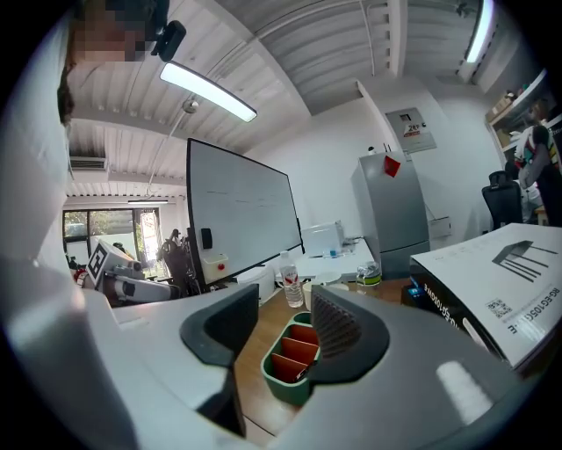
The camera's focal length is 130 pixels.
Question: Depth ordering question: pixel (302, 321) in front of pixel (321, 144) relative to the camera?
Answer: yes

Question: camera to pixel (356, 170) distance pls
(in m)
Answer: Close to 1.19 m.

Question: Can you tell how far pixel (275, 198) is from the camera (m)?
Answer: Pixel (275, 198) sits about 1.34 m away.

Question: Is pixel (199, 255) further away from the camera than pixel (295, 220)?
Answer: no

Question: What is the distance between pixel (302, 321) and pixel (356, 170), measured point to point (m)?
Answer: It's about 1.38 m.

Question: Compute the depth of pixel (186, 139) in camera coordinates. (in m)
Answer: The camera is 1.80 m from pixel (186, 139).

